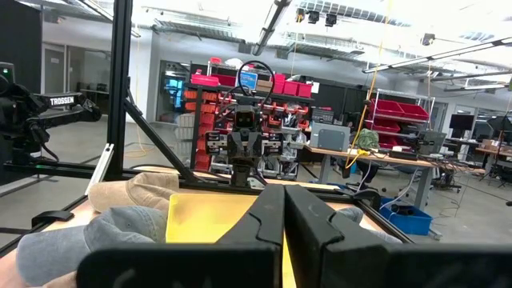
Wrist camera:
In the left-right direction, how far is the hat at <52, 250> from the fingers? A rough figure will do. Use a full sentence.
Measured sideways from the fingers, the position of the hat at <52, 250> is 11 inches left.

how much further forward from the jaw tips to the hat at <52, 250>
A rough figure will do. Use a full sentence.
Along where the gripper points, the separation between its tips and the hat at <52, 250> is 7 inches.

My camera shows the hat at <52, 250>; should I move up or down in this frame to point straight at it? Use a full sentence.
Judging by the wrist camera, the tool tip reaches alignment with the hat at <52, 250> by moving down.

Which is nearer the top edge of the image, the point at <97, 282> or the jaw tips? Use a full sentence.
The jaw tips are closer to the top edge than the point at <97, 282>.

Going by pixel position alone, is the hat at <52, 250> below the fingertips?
Yes.

